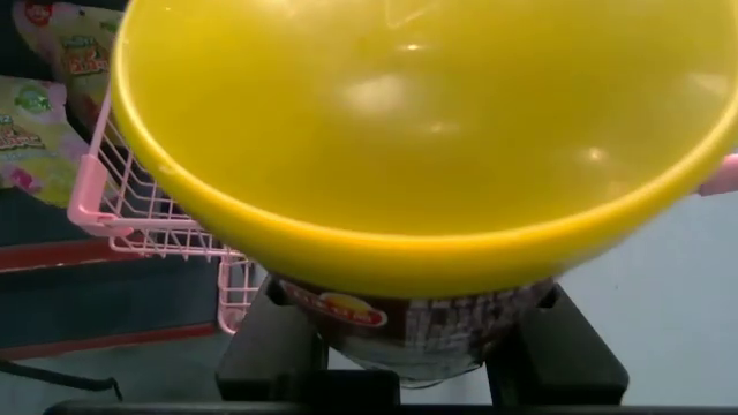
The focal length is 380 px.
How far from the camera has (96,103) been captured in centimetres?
56.6

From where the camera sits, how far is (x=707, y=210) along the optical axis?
4.370ft

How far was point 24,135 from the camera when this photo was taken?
47.0 cm

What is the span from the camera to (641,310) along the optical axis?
3.760ft

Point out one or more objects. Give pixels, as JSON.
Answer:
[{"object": "yellow lid", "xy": [415, 115]}]

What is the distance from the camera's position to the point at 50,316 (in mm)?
872

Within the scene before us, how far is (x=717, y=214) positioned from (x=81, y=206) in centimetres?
178.2

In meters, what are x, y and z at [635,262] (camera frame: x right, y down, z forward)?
(0.870, 0.167, 1.219)

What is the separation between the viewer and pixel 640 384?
1055 millimetres

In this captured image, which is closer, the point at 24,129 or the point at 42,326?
the point at 24,129

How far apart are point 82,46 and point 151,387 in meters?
0.75

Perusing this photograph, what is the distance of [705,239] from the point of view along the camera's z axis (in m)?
1.28

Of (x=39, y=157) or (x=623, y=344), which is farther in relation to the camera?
(x=623, y=344)

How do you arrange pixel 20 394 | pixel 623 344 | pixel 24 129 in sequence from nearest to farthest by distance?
pixel 24 129 → pixel 20 394 → pixel 623 344

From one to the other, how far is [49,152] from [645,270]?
1.51 metres

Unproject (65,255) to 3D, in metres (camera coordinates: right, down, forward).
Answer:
(-0.445, 0.067, 0.567)

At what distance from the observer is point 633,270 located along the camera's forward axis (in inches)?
47.43

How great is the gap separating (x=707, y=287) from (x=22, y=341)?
187.5 cm
